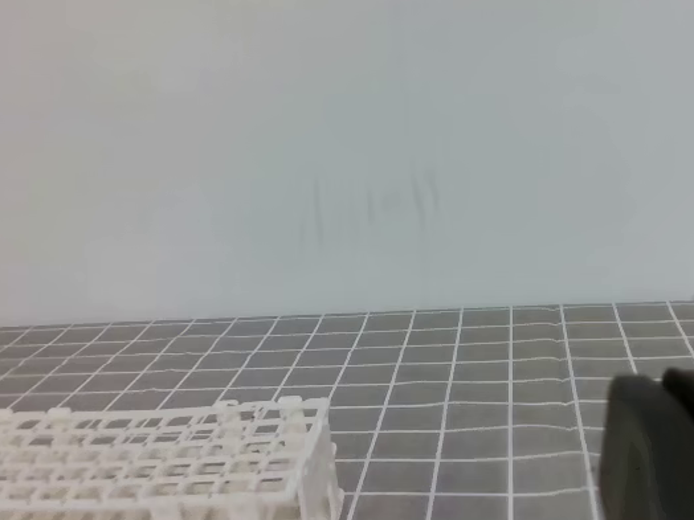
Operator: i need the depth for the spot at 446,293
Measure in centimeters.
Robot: roughly 80.7 centimeters
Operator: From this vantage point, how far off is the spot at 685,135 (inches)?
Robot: roughly 27.7 inches
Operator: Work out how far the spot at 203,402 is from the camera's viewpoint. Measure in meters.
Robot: roughly 0.662 meters
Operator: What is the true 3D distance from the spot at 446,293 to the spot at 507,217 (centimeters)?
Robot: roughly 10.1 centimeters
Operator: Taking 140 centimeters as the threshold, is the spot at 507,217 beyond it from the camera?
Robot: nope
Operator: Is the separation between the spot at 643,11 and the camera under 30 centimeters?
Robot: nope
